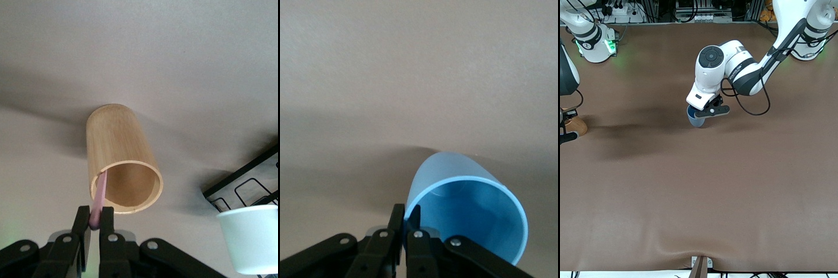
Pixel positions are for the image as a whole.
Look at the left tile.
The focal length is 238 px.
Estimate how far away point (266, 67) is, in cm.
33.2
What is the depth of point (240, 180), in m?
0.44
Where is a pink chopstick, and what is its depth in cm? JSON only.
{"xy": [99, 194], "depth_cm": 18.1}
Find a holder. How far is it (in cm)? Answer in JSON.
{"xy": [119, 158], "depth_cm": 23.4}
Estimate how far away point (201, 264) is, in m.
0.10
